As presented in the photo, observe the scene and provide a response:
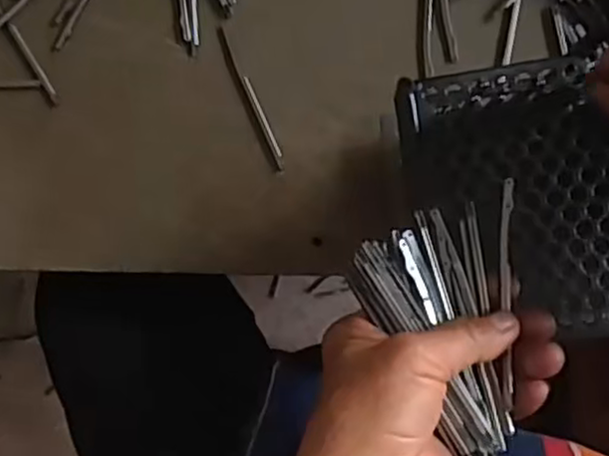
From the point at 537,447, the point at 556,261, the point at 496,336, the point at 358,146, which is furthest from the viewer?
the point at 358,146

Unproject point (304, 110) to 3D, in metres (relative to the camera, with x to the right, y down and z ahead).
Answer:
(0.000, -0.077, 0.474)

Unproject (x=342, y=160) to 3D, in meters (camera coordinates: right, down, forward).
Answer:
(0.024, -0.043, 0.463)

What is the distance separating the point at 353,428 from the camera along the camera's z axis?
27.8 cm

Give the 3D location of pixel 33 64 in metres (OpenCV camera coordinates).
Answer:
(-0.186, -0.112, 0.501)

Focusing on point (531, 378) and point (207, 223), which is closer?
point (531, 378)

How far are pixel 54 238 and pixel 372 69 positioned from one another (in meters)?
0.236

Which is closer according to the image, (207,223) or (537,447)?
(537,447)

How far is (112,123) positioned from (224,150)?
79 millimetres

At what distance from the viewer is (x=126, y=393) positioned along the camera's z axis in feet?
1.709

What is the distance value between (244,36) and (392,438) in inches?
12.02

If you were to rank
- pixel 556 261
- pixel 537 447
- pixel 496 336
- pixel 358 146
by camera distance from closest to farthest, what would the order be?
1. pixel 496 336
2. pixel 556 261
3. pixel 537 447
4. pixel 358 146

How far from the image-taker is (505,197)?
33.7cm

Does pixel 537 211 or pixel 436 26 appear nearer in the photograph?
pixel 537 211

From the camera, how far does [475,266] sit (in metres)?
0.331

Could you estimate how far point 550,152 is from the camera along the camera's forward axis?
0.363 metres

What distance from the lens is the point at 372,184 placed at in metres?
0.456

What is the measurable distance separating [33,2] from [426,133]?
305mm

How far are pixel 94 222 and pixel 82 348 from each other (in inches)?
4.16

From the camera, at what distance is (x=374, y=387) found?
28.4 centimetres

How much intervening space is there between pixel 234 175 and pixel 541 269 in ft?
0.684

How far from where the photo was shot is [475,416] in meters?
0.313

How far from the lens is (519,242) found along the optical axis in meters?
0.360
